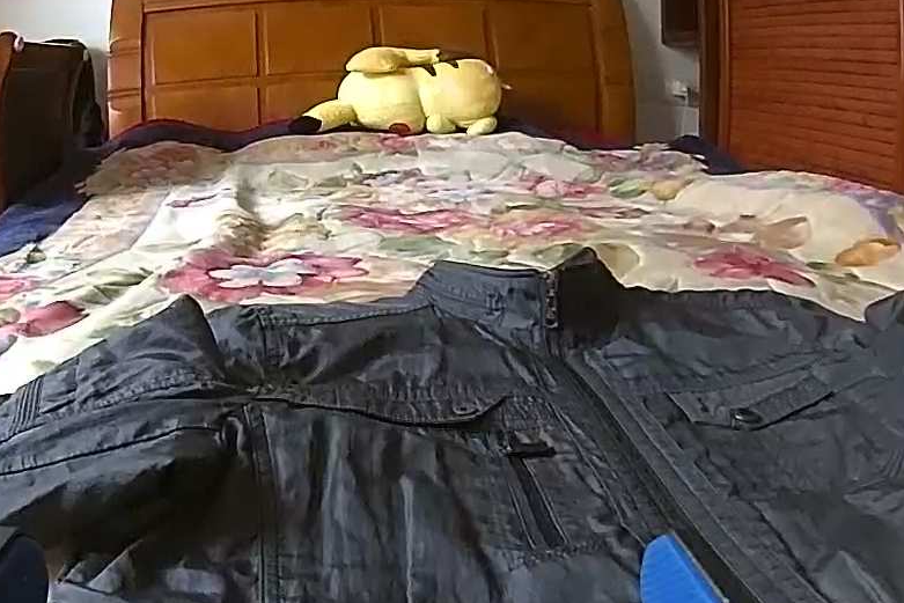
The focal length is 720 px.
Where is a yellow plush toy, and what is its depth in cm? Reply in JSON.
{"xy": [389, 90], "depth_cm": 155.2}
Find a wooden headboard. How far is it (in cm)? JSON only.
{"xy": [254, 49], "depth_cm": 174.7}
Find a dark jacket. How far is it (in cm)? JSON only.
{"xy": [357, 539], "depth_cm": 27.7}
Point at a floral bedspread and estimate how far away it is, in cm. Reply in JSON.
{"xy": [221, 247], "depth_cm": 77.9}
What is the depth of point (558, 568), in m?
0.253
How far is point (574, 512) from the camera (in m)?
0.291
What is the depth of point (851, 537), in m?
0.238
